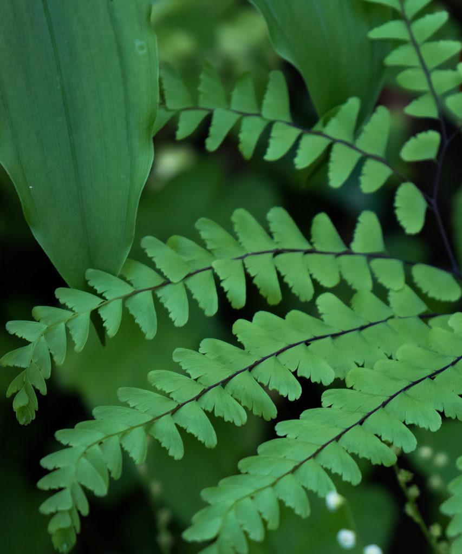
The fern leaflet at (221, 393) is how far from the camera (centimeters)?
Looks like 28.4cm.
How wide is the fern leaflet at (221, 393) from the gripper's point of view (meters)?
I'd say 0.031m.
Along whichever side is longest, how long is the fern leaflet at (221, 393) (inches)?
That's around 6.1in.
